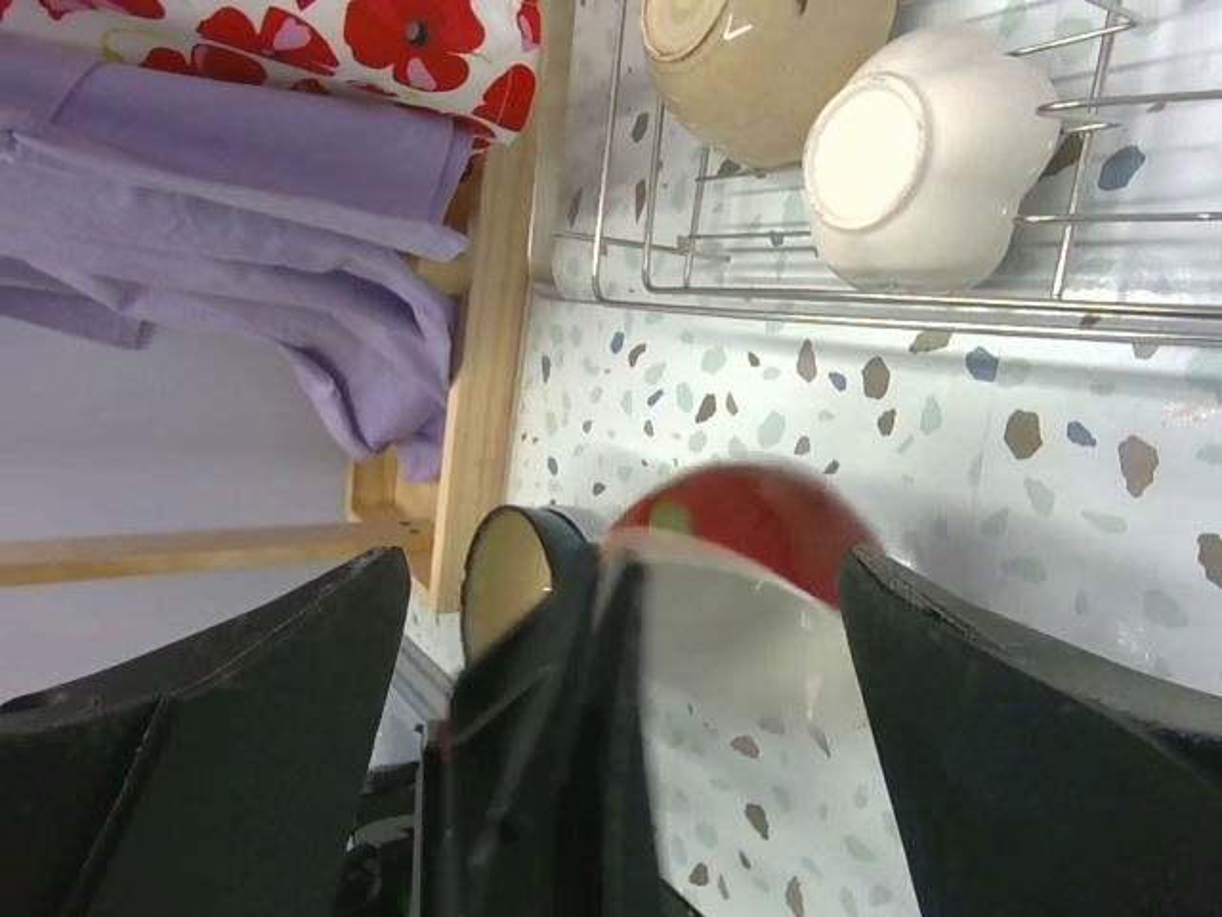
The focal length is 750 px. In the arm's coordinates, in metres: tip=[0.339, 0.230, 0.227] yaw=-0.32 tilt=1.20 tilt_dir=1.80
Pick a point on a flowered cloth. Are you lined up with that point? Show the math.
Flowered cloth: at (461, 58)
Where the gripper would land if it went straight down: (1079, 534)
Gap right in the picture ≈ -0.189 m
Gap up in the picture ≈ 0.213 m
Picture right, in the arm's axes = (cos(yaw), sin(yaw)) = (cos(-0.32), sin(-0.32)) = (0.949, -0.315)
Picture up, in the arm's axes = (-sin(yaw), cos(yaw)) = (0.315, 0.949)
Move = gap right × picture right + gap up × picture up = -0.189 × (0.949, -0.315) + 0.213 × (0.315, 0.949) = (-0.112, 0.262) m
Target = tip + move = (0.339, 0.230) + (-0.112, 0.262) = (0.227, 0.492) m
Length of the move = √((-0.112)² + 0.262²) = 0.285 m
Lined up (within 0.02 m)? 0.285 ≥ 0.02, so no
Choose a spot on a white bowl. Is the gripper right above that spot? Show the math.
White bowl: at (923, 161)
Where the gripper would land if it went straight down: (1079, 534)
Gap right in the picture ≈ -0.015 m
Gap up in the picture ≈ 0.126 m
Picture right, in the arm's axes = (cos(yaw), sin(yaw)) = (cos(-0.32), sin(-0.32)) = (0.949, -0.315)
Picture up, in the arm's axes = (-sin(yaw), cos(yaw)) = (0.315, 0.949)
Move = gap right × picture right + gap up × picture up = -0.015 × (0.949, -0.315) + 0.126 × (0.315, 0.949) = (0.025, 0.124) m
Target = tip + move = (0.339, 0.230) + (0.025, 0.124) = (0.364, 0.354) m
Length of the move = √(0.025² + 0.124²) = 0.126 m
Lined up (within 0.02 m)? 0.126 ≥ 0.02, so no
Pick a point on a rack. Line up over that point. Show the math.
Rack: at (694, 285)
Where the gripper would land if it went straight down: (1079, 534)
Gap right in the picture ≈ -0.202 m
Gap up in the picture ≈ 0.137 m
Picture right, in the arm's axes = (cos(yaw), sin(yaw)) = (cos(-0.32), sin(-0.32)) = (0.949, -0.315)
Picture up, in the arm's axes = (-sin(yaw), cos(yaw)) = (0.315, 0.949)
Move = gap right × picture right + gap up × picture up = -0.202 × (0.949, -0.315) + 0.137 × (0.315, 0.949) = (-0.149, 0.194) m
Target = tip + move = (0.339, 0.230) + (-0.149, 0.194) = (0.190, 0.424) m
Length of the move = √((-0.149)² + 0.194²) = 0.245 m
Lined up already (within 0.02 m)? 0.245 ≥ 0.02, so no
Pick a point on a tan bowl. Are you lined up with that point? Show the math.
Tan bowl: at (749, 71)
Where the gripper would land if it went straight down: (1079, 534)
Gap right in the picture ≈ -0.086 m
Gap up in the picture ≈ 0.185 m
Picture right, in the arm's axes = (cos(yaw), sin(yaw)) = (cos(-0.32), sin(-0.32)) = (0.949, -0.315)
Picture up, in the arm's axes = (-sin(yaw), cos(yaw)) = (0.315, 0.949)
Move = gap right × picture right + gap up × picture up = -0.086 × (0.949, -0.315) + 0.185 × (0.315, 0.949) = (-0.023, 0.203) m
Target = tip + move = (0.339, 0.230) + (-0.023, 0.203) = (0.316, 0.433) m
Length of the move = √((-0.023)² + 0.203²) = 0.204 m
Lined up (within 0.02 m)? 0.204 ≥ 0.02, so no
